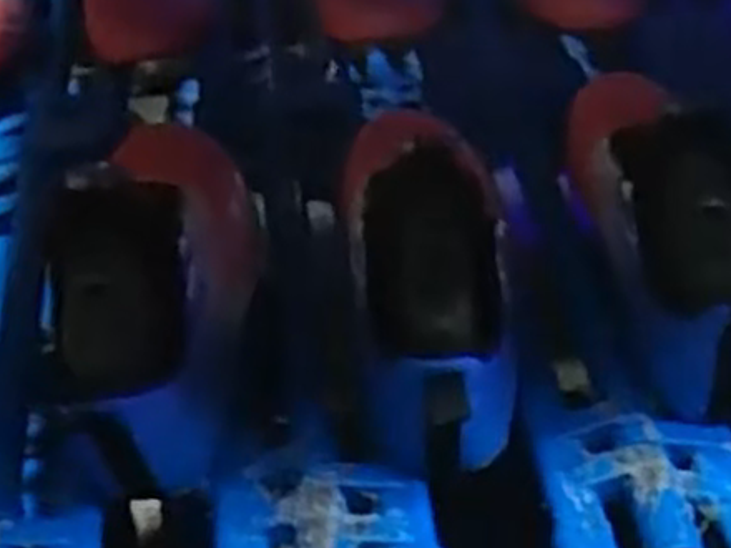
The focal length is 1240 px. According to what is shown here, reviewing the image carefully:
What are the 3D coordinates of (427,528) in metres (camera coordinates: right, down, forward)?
(0.026, 0.107, 0.517)

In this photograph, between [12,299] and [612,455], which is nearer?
[612,455]

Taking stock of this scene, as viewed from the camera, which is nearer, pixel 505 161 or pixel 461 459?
pixel 461 459

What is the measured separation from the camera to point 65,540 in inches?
21.19

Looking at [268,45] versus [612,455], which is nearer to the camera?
[612,455]

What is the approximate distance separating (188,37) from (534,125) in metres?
0.238

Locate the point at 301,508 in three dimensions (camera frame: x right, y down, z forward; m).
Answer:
(-0.027, 0.098, 0.516)

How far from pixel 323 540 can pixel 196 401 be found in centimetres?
8.4

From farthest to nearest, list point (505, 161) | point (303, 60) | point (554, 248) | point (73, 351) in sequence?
point (303, 60) → point (505, 161) → point (554, 248) → point (73, 351)

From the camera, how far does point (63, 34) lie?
0.829m

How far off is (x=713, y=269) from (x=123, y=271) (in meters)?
0.254

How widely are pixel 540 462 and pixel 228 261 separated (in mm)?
187

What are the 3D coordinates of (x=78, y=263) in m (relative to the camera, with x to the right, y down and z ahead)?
(-0.121, -0.004, 0.532)

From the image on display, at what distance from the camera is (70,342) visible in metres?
0.505

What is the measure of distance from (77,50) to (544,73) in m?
0.308

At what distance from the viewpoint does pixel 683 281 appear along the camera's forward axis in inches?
21.17

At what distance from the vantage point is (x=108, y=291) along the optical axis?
521 mm

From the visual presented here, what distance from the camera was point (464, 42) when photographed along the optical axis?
2.576 ft

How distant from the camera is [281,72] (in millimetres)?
794

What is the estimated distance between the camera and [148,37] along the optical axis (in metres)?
0.800

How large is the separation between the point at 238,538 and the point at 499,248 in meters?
0.172

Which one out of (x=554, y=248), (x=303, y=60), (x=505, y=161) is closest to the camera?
(x=554, y=248)

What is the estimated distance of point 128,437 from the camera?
51.0 centimetres
